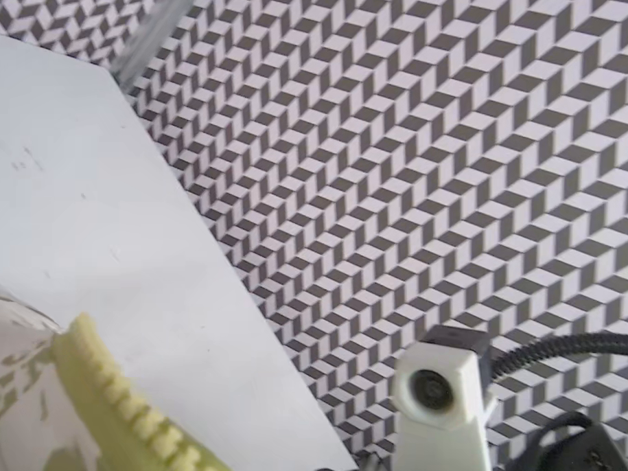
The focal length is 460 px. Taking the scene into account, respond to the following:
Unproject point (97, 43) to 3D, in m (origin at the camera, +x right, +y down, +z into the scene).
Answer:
(-0.324, -0.266, 0.679)

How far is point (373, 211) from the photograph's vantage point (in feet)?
2.261

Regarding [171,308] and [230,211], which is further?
[230,211]

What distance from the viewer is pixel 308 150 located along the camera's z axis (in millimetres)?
703

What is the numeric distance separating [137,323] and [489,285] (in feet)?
1.499

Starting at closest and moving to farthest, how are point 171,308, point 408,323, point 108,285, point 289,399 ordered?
point 108,285 < point 171,308 < point 289,399 < point 408,323

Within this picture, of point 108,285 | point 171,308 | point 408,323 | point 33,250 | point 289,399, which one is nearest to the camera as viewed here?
point 33,250

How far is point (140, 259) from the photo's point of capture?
0.515 meters

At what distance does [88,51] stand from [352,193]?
0.442 metres

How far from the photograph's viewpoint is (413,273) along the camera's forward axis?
683 mm

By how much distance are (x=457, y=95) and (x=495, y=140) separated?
0.070 m

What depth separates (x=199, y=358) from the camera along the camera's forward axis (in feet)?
1.643

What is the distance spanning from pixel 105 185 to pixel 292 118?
11.51 inches

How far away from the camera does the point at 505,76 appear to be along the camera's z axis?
635mm

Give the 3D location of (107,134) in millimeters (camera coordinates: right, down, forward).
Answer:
(-278, -125, 600)

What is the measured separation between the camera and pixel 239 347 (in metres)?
0.580

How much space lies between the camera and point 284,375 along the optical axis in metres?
0.633

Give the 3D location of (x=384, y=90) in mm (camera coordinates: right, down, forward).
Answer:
(86, -176, 670)

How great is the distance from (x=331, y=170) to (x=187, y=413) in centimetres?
39.4

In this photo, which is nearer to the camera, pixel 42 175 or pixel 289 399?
pixel 42 175

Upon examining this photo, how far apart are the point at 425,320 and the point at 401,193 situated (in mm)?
170

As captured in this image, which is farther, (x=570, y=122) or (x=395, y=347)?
(x=395, y=347)

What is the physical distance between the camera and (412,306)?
2.257 feet
